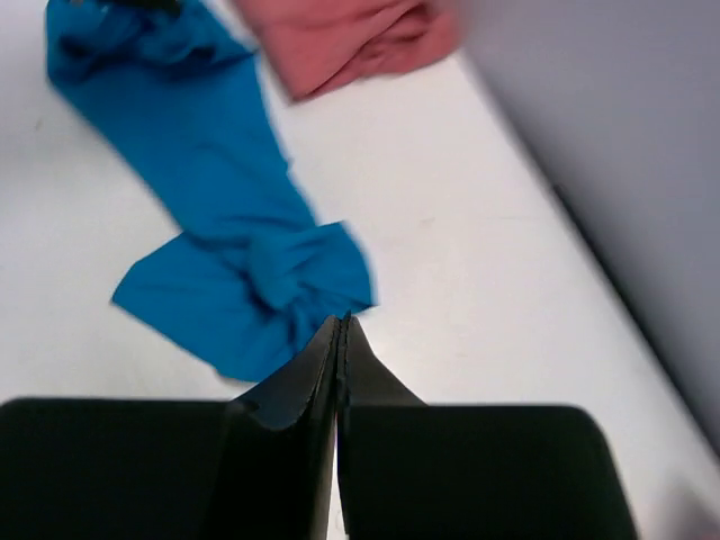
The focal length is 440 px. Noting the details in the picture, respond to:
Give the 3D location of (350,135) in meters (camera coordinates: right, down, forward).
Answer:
(-0.011, -0.161, 0.502)

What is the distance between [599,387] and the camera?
1.594ft

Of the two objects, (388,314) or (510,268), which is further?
(510,268)

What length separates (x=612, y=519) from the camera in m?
0.029

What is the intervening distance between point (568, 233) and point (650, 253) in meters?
0.089

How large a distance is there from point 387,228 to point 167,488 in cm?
45.8

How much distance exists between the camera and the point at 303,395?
80 millimetres

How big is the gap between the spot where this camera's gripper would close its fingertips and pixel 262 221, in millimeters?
303

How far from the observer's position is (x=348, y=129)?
503mm

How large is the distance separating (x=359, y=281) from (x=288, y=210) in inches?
4.02

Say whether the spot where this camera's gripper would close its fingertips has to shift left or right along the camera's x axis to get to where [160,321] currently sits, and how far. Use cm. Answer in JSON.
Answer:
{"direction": "left", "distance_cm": 17.7}

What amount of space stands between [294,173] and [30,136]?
0.256 meters

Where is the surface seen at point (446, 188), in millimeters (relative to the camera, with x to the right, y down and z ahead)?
(99, -102, 511)

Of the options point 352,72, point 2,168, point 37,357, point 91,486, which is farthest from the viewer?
point 352,72

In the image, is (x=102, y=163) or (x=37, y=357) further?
(x=102, y=163)

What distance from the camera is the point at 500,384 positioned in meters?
0.461

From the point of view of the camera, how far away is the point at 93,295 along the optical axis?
1.305 feet

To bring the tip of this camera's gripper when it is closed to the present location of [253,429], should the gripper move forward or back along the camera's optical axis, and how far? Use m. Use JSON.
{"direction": "back", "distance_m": 0.109}

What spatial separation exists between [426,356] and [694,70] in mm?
351

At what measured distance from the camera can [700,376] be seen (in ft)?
1.636

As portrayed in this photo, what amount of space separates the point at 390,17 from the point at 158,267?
14.67 inches

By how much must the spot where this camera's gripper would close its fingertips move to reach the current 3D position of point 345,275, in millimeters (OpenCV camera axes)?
(-7, -18, 264)

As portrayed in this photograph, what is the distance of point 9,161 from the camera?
41.3cm

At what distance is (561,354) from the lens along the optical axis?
48.6 centimetres

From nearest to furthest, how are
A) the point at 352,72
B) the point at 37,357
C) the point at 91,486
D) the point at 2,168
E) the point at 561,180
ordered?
1. the point at 91,486
2. the point at 37,357
3. the point at 2,168
4. the point at 352,72
5. the point at 561,180

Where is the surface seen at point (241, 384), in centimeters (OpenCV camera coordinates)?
(-11.0, 9.9, 40.5)

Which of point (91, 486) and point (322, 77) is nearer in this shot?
point (91, 486)
